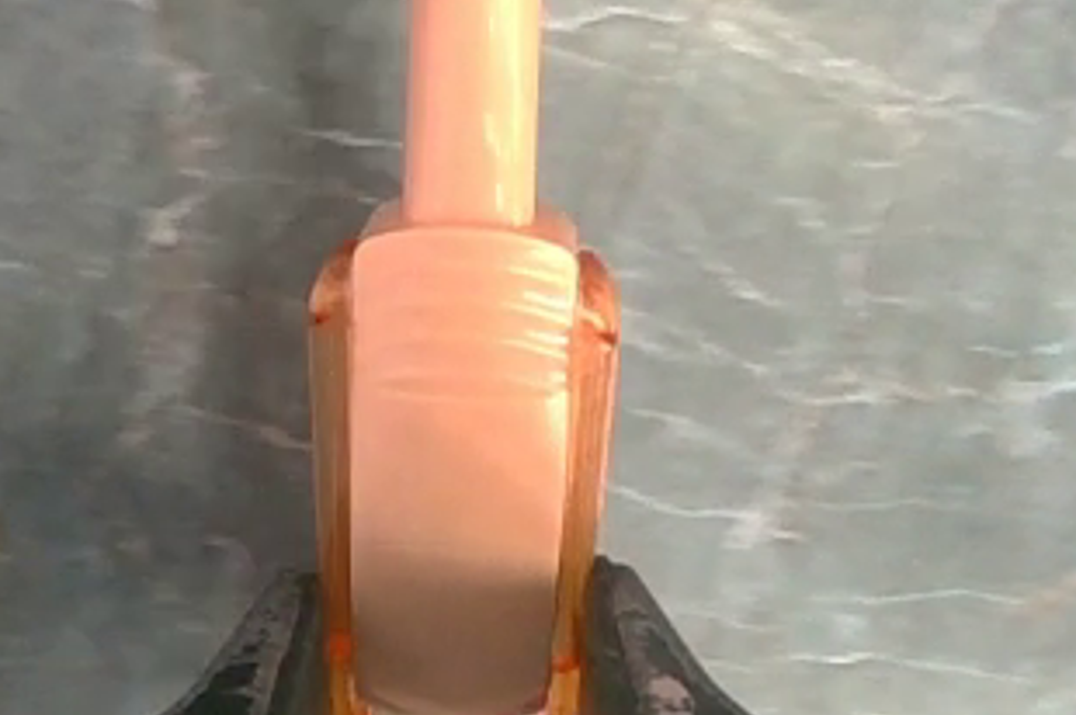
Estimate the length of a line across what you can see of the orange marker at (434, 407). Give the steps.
True span ≈ 2.6 cm
Opposite edges: (314, 407), (612, 407)
Span in the image = 612 - 314 = 298 px
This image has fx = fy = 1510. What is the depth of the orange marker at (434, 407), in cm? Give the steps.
Distance from the camera = focal length × true span / span in the image = 1510 × 2.6 / 298 = 13.2 cm
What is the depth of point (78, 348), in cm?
14.3
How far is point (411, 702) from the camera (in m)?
0.139
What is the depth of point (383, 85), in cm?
14.4
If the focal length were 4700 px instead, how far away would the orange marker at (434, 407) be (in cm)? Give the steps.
Distance from the camera = focal length × true span / span in the image = 4700 × 2.6 / 298 = 41.0 cm
